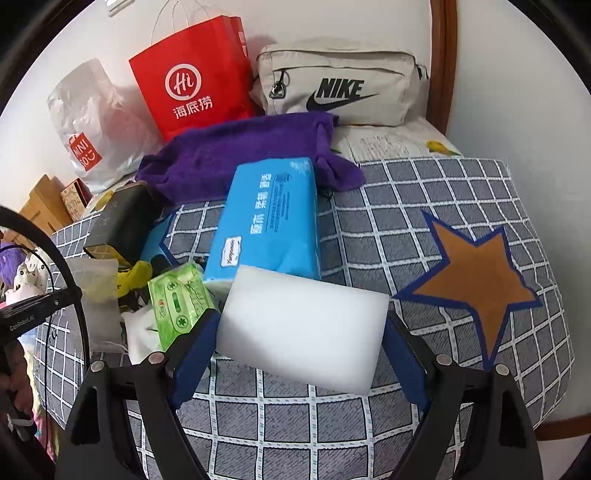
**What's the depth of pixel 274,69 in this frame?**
About 33.6 cm.

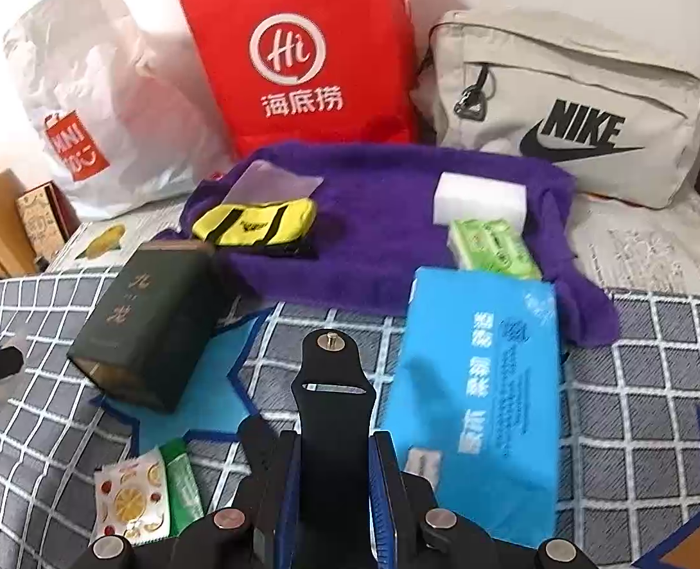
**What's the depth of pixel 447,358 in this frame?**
About 18.7 cm.

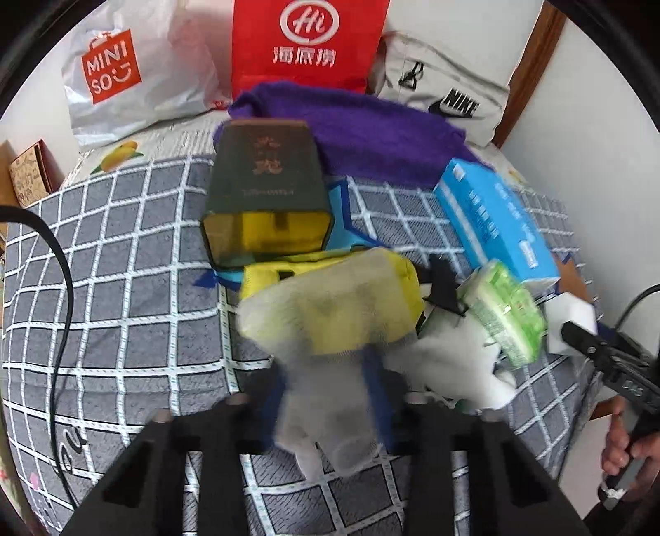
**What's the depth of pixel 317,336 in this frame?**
About 12.9 cm.

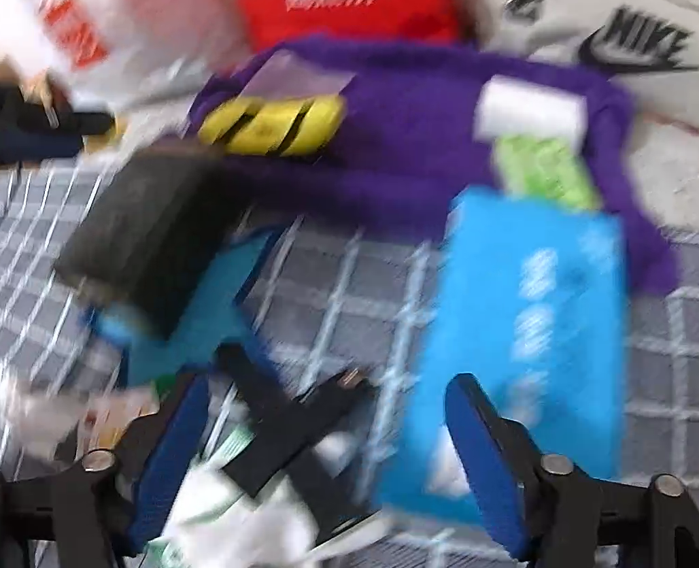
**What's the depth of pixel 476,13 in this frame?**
About 34.2 cm.

